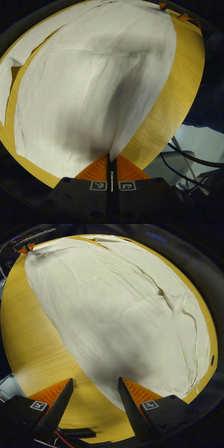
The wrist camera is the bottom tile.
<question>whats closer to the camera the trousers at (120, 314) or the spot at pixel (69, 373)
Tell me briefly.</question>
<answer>The spot at pixel (69, 373).</answer>
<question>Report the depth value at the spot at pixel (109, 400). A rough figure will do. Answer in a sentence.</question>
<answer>It's about 138 mm away.</answer>
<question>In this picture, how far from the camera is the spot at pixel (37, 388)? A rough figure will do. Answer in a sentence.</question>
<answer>I'd say 111 mm.</answer>
